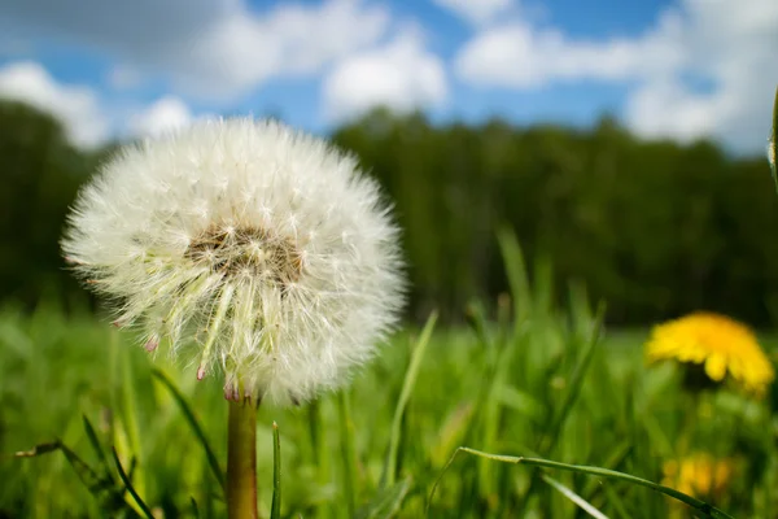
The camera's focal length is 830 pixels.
**Do you know how wide the dandelion seed is? Roughly is fine.**
0.04 m

**Find the distance between the grass blade at 403,402 and the camera. Roughly is fine.**
0.15 m

**Depth reading at the dandelion seed? Roughly is fine.**
0.13 m

**How long is the yellow dandelion flower at 713,349 in reality? Roughly is fine.**
0.03 m

**Estimate the distance between the camera and the yellow dandelion flower at 713,349. Roughly is fine.**
0.21 m

